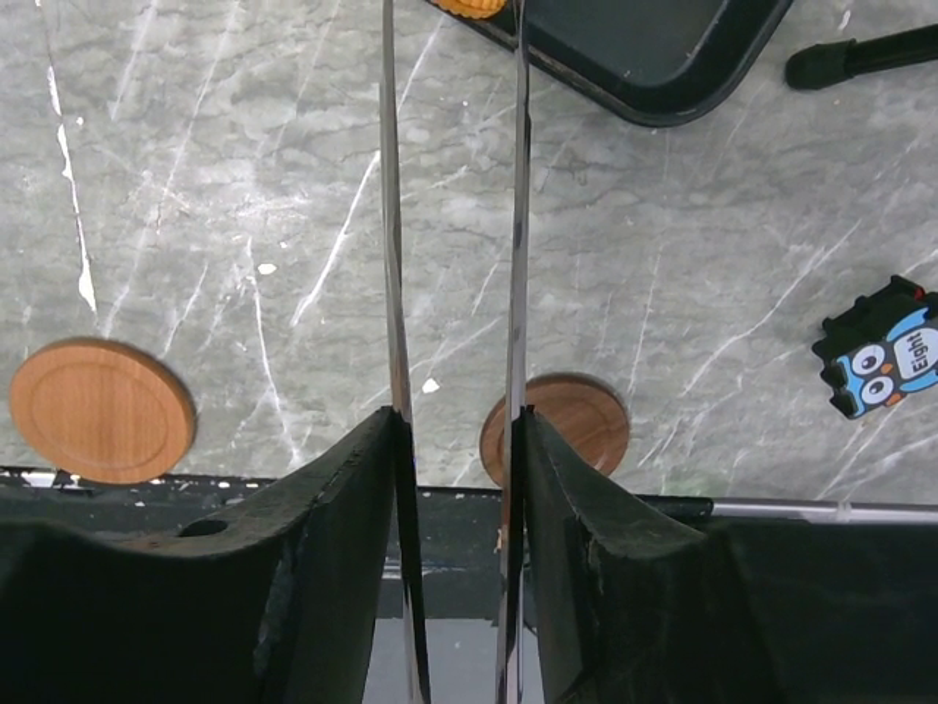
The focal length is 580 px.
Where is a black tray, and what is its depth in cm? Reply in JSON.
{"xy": [660, 62], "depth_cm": 25.6}
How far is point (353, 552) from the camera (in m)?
0.097
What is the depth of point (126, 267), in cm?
27.7
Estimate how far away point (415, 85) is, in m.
0.252
